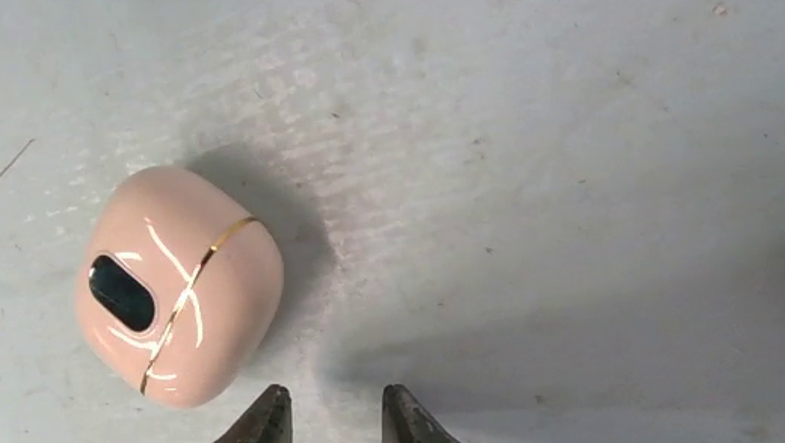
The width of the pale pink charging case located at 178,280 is 4.3 centimetres.
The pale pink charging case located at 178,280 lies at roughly 13.5 centimetres from the camera.
